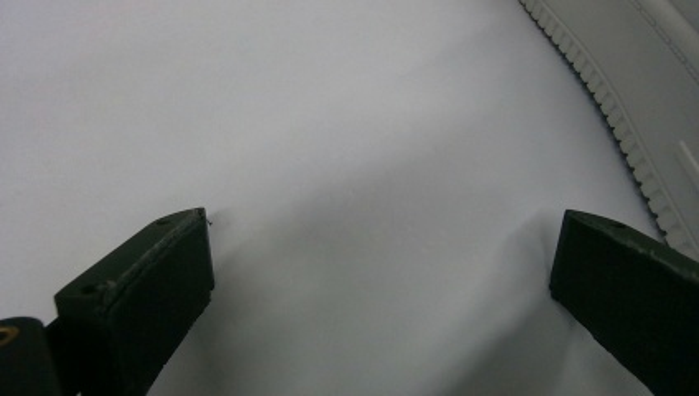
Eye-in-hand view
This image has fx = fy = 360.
Q: What depth would a depth sensor at the camera report for pixel column 623, row 55?
A: 11.8 cm
Q: What depth would a depth sensor at the camera report for pixel column 488, row 329?
A: 10.3 cm
Q: What depth would a depth sensor at the camera report for pixel column 312, row 302?
A: 10.6 cm
Q: What depth would a depth sensor at the camera report for pixel column 437, row 116?
A: 13.2 cm
Q: What depth would a depth sensor at the camera report for pixel column 487, row 200?
A: 11.8 cm
Q: What depth would a depth sensor at the camera report for pixel column 637, row 276?
A: 6.8 cm
Q: Let me check the distance from pixel column 676, row 182 to pixel column 623, row 55.
A: 5.0 cm
Q: How far from the camera would you say pixel column 676, row 182 is?
A: 9.4 cm
